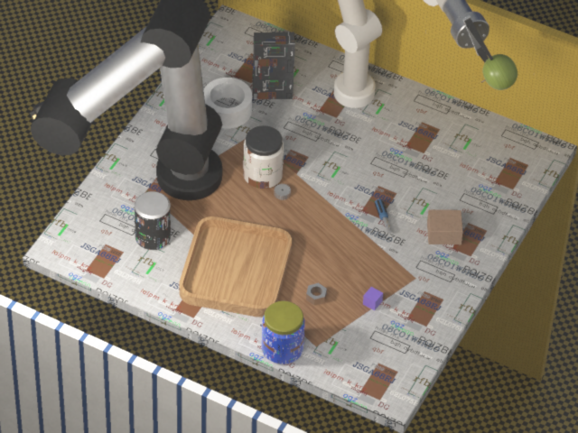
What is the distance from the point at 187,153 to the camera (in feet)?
16.959

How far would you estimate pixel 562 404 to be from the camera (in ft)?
19.709

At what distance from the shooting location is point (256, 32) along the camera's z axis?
5.359m

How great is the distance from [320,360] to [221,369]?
1066 mm

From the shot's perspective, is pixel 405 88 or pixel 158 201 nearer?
pixel 158 201

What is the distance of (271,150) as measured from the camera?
521.3cm

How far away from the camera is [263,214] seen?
525.4 centimetres

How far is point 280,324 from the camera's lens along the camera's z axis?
4.926m

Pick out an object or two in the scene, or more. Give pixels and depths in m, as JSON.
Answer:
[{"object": "jar", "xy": [283, 332], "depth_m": 4.918}, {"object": "box", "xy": [273, 65], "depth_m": 5.387}]

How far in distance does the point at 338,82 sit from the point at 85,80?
0.700m

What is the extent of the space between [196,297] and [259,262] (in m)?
0.174

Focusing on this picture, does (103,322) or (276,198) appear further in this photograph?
(103,322)

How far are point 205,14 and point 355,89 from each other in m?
0.565

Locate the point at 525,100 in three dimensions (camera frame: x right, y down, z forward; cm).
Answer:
(51.2, -25.2, 538.9)

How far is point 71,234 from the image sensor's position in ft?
17.068

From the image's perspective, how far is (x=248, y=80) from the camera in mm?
5506

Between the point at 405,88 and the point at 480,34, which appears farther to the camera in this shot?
the point at 405,88

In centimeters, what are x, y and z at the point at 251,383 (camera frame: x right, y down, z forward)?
(-9.1, 40.6, 602.1)
